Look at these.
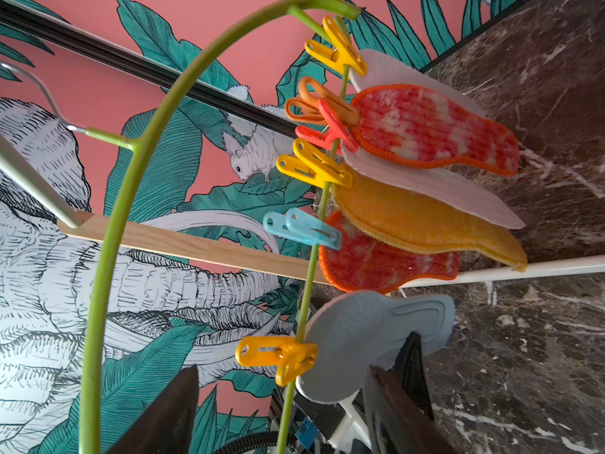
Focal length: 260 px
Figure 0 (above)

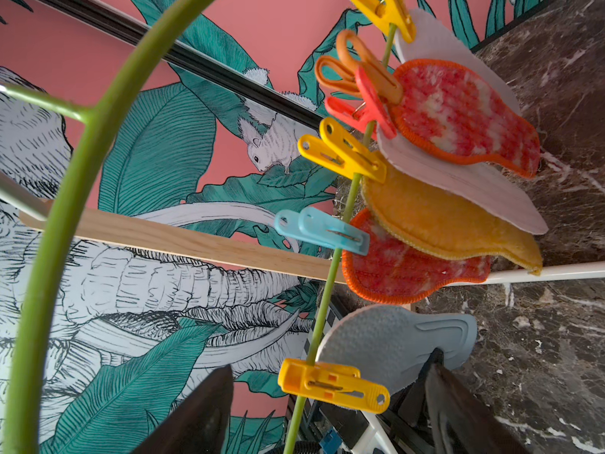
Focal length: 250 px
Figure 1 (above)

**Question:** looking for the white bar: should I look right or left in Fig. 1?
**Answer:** Right.

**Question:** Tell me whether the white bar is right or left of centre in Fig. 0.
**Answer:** Right.

